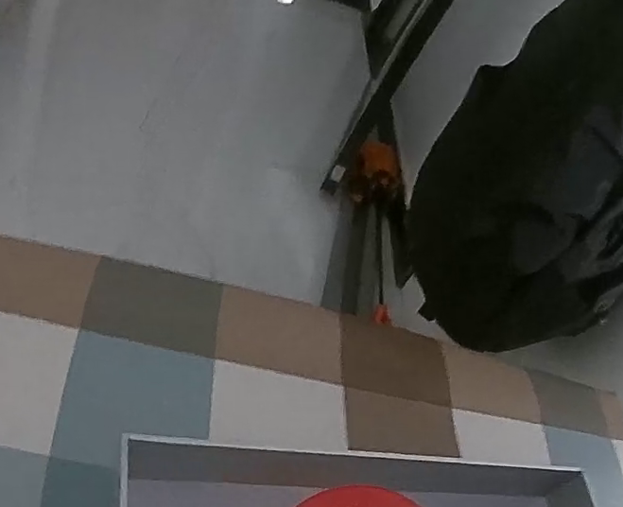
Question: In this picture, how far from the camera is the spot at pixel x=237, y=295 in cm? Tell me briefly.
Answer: Looks like 29.1 cm.

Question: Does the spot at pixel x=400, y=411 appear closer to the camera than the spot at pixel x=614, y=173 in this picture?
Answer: yes

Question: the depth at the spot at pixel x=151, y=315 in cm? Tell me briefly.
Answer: Roughly 26.1 cm.

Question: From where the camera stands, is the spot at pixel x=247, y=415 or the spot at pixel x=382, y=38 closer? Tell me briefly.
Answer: It looks like the spot at pixel x=247, y=415 is nearer.

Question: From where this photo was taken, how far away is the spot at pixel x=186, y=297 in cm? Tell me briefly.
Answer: Somewhere near 27.7 cm.

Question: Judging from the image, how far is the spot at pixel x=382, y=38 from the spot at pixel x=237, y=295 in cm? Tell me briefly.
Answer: 185.3 cm

